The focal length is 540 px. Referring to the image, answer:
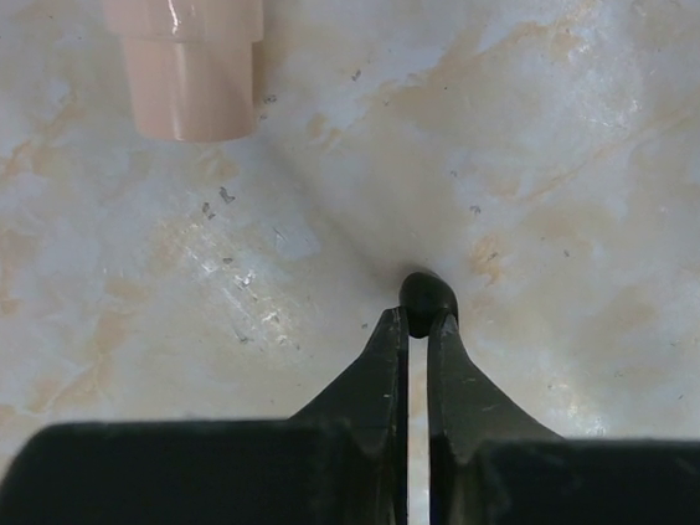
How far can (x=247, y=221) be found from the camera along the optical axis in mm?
150

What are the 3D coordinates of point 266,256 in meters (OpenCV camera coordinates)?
(-0.023, -0.002, 0.154)

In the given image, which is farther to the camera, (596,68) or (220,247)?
(220,247)

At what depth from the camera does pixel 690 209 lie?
0.462 ft

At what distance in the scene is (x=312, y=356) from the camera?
0.167 metres

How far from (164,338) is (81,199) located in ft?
0.149

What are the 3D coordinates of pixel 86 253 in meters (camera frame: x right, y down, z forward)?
(-0.072, -0.002, 0.157)

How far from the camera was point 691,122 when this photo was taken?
0.131 metres

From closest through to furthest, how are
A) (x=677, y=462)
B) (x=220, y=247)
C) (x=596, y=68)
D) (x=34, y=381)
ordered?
(x=677, y=462)
(x=596, y=68)
(x=220, y=247)
(x=34, y=381)

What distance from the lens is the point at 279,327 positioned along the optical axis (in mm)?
163

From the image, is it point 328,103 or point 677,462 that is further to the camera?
point 328,103

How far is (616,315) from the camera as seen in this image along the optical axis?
6.14 inches

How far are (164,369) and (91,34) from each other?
9.4cm

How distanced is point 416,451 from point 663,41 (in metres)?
0.117

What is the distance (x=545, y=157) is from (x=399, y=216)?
0.043 meters

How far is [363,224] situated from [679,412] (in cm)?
12.7

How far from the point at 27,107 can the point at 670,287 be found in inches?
7.15

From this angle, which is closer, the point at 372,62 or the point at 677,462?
the point at 677,462

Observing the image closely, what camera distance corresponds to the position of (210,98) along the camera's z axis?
0.370 ft

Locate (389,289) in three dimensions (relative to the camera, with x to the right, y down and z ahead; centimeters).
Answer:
(1.2, 0.8, 15.7)

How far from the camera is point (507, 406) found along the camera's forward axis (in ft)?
0.279

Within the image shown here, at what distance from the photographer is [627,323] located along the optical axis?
0.515ft

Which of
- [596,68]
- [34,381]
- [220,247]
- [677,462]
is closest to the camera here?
[677,462]
